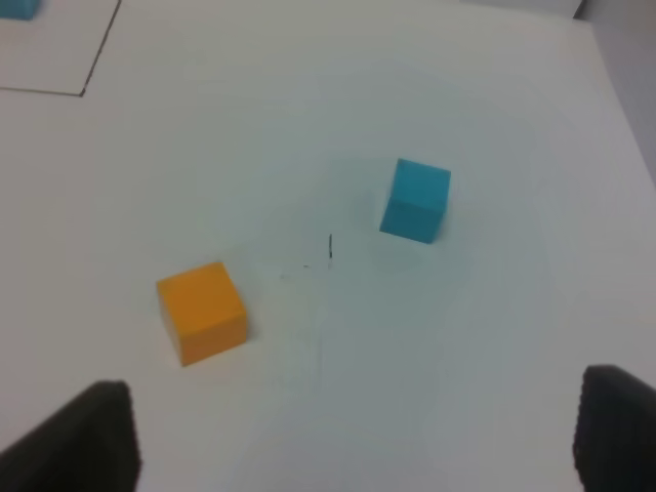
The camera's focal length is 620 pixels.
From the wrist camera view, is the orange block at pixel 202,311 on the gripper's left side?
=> Yes
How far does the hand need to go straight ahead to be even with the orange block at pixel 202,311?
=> About 21.8 cm
